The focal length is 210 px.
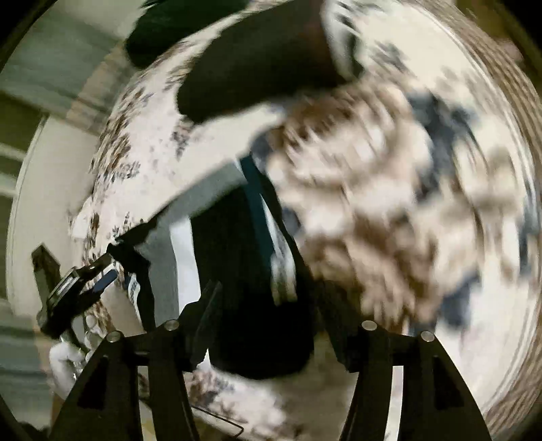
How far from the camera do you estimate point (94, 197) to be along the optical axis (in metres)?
0.666

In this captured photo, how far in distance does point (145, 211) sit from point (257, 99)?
313 millimetres

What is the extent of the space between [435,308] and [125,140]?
0.899 m

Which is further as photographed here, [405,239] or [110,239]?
[110,239]

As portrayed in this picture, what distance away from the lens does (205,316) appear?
0.275 feet

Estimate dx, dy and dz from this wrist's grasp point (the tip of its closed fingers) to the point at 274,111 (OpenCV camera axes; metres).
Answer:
(0.006, -0.206, 0.136)

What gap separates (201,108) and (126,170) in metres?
0.350

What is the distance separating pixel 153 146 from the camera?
43.3 cm

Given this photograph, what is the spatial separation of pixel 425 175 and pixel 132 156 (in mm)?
683

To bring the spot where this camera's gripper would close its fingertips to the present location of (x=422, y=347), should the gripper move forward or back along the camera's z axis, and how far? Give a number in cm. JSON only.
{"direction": "back", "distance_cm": 7.9}

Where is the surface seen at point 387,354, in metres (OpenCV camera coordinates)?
(0.039, 0.041, 0.052)

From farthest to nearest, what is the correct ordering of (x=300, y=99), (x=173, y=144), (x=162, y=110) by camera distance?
(x=162, y=110) → (x=173, y=144) → (x=300, y=99)

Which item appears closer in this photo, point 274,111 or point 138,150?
point 274,111

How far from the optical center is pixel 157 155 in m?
0.410

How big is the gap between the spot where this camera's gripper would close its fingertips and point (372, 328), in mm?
73

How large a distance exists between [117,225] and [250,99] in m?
0.477

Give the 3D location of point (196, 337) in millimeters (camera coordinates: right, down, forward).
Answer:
(-28, 41, 69)

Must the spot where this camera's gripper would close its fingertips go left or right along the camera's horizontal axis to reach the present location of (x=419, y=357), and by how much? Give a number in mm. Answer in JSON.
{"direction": "right", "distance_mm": 50}

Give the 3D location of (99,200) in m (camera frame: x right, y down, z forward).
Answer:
(-0.659, -0.117, 0.611)

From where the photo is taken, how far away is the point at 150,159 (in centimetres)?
42.4

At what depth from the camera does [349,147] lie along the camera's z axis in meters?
0.205

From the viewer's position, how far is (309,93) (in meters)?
0.242

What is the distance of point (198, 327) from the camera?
0.244ft

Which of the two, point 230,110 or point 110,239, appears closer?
point 230,110

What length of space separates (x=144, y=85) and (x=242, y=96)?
81.2 cm

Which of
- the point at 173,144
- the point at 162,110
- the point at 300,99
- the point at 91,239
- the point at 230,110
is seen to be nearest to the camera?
the point at 300,99

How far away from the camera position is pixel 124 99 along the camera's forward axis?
81.0cm
